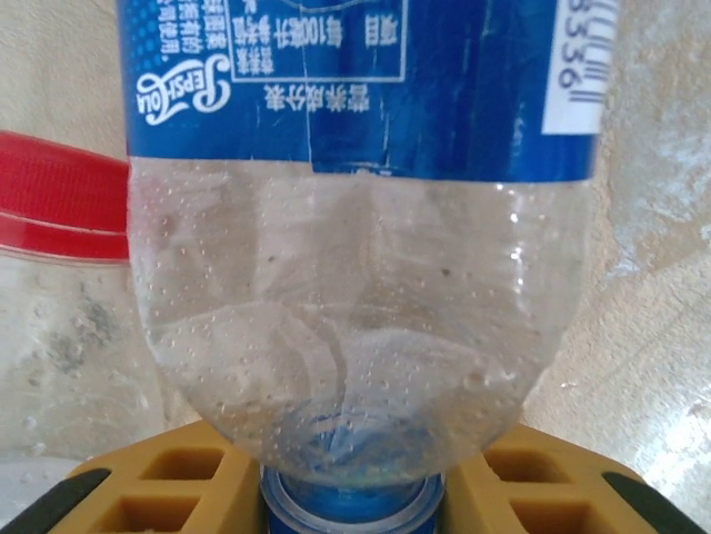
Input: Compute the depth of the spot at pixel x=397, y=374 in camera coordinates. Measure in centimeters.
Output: around 5.6cm
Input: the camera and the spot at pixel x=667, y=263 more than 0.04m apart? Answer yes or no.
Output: yes
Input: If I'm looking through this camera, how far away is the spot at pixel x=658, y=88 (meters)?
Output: around 0.076m
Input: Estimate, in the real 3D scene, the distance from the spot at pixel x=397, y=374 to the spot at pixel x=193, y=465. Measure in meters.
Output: around 0.041m
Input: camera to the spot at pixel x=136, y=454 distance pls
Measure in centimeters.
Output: around 6.9cm
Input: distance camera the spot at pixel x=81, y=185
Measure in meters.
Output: around 0.075m
